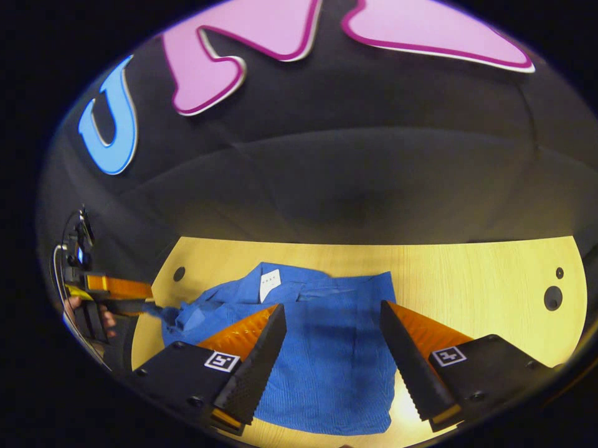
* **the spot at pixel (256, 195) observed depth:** 12.0 in
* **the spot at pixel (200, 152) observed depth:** 9.8 in
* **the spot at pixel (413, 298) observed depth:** 9.3 in
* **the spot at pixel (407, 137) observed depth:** 6.0 in
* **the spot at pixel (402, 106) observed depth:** 4.9 in
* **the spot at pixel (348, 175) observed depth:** 8.6 in
